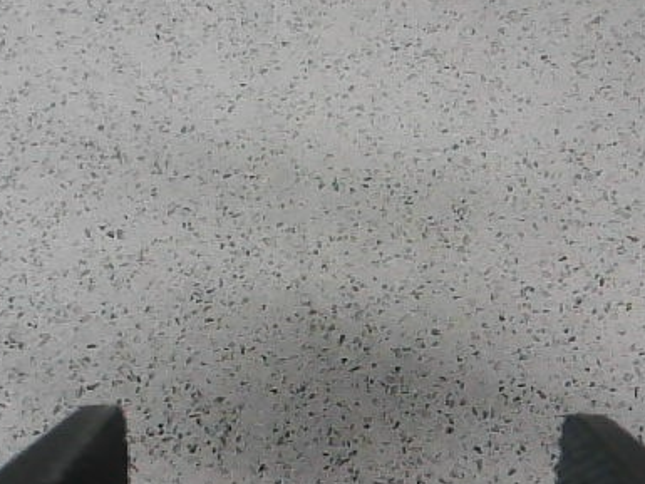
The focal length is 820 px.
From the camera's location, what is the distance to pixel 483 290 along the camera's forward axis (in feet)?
0.94

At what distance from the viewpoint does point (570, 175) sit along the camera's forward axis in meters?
0.30

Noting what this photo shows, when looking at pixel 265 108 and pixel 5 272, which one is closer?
pixel 5 272

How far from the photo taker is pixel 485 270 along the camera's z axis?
290mm

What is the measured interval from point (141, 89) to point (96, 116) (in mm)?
21

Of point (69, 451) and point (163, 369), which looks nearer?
point (69, 451)

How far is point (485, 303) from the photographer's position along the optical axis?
284mm

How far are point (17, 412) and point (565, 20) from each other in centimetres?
25.5

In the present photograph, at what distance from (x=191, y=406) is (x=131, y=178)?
0.09 meters

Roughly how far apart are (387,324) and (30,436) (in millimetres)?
125

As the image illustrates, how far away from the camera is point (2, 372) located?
286mm

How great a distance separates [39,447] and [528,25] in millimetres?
290

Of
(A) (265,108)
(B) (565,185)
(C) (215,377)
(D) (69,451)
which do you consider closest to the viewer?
(D) (69,451)

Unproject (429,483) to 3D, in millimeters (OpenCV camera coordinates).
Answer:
(34, 76, 258)

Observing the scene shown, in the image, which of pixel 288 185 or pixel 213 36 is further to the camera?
pixel 213 36

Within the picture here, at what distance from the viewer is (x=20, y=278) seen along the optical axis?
0.30 m

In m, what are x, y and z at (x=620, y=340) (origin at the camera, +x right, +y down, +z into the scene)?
(0.100, 0.033, 0.275)

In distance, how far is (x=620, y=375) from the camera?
269 millimetres

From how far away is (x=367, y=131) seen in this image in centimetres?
32.0

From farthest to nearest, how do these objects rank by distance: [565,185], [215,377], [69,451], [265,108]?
[265,108] → [565,185] → [215,377] → [69,451]

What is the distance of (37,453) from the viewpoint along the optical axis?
9.7 centimetres

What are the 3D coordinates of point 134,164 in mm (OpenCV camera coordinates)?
(-72, -29, 320)

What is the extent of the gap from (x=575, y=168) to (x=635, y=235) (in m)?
0.03
